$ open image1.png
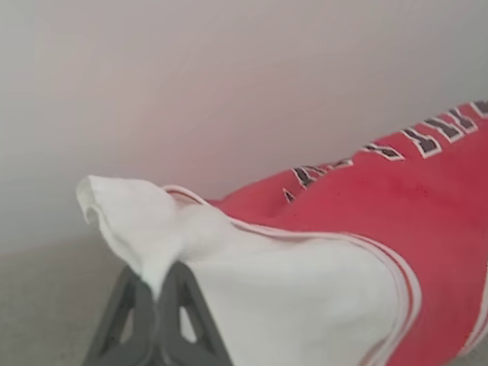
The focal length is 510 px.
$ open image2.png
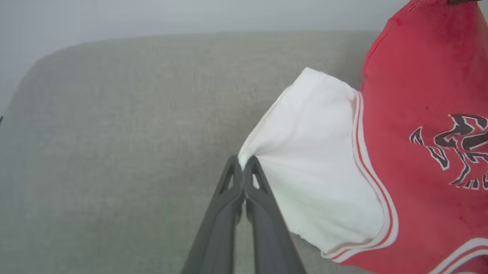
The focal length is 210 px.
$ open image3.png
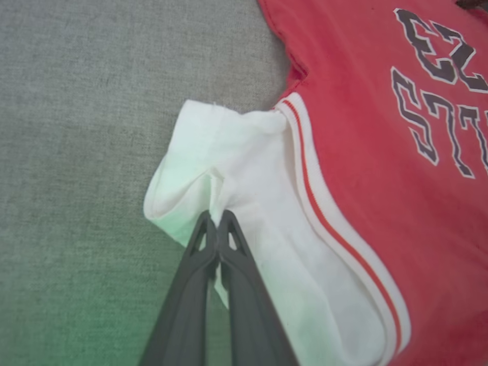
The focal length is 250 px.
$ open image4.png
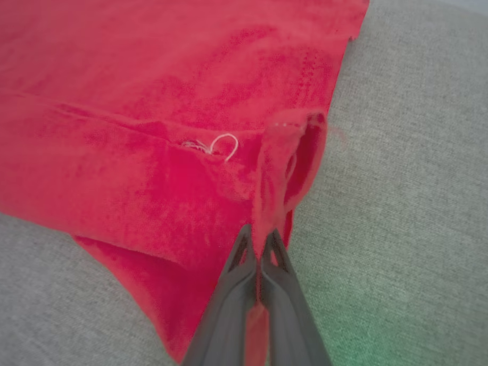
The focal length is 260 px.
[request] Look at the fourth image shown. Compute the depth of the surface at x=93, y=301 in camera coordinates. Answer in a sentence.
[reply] It's roughly 11.1 cm from the lens.
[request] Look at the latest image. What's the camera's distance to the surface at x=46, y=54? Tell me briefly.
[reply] Somewhere near 16.8 cm.
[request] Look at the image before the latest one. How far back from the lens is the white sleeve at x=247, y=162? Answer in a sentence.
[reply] It's about 11.8 cm away.
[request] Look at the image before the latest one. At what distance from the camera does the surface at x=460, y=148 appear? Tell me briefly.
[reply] About 18.1 cm.
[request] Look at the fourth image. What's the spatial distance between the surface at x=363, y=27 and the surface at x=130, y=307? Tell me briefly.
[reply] ~21.9 cm
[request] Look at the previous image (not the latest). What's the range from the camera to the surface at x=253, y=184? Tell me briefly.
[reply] About 11.8 cm from the camera.
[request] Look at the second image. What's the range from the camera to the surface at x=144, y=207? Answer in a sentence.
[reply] The surface at x=144, y=207 sits about 21.3 cm away.
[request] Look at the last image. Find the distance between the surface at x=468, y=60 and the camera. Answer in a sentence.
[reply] It's roughly 16.8 cm from the lens.
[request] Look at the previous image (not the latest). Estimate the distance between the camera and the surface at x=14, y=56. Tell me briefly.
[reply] Looks like 10.7 cm.
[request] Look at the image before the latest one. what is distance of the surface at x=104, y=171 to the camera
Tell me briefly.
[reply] Close to 10.5 cm.
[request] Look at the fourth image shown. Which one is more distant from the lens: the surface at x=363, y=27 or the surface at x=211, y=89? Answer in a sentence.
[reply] The surface at x=363, y=27 is deeper.
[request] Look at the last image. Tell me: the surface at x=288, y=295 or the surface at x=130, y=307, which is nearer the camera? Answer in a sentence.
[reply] That's the surface at x=288, y=295.
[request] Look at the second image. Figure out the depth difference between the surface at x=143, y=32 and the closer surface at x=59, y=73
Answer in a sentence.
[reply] The surface at x=143, y=32 is farther by 13.0 cm.
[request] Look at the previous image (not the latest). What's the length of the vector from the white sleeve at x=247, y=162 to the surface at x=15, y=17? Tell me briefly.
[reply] Roughly 14.1 cm in a straight line.
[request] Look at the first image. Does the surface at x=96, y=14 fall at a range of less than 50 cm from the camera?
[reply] Yes
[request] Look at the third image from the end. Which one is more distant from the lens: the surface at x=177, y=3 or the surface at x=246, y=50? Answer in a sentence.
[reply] The surface at x=177, y=3 sits farther back.
